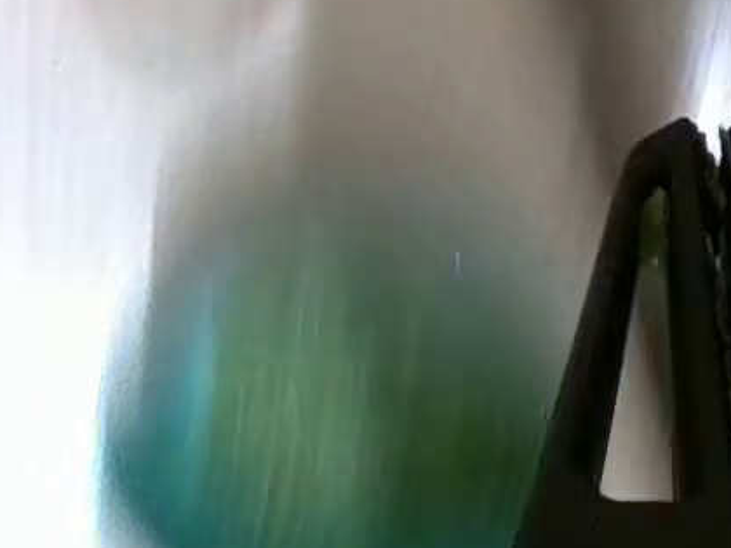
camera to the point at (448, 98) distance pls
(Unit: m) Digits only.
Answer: 0.269
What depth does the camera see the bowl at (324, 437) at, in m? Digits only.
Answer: 0.303
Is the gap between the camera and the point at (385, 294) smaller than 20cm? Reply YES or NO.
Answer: NO
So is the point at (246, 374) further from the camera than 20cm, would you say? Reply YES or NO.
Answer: YES
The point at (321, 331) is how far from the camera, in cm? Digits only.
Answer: 29.4
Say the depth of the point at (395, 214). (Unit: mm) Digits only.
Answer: 281
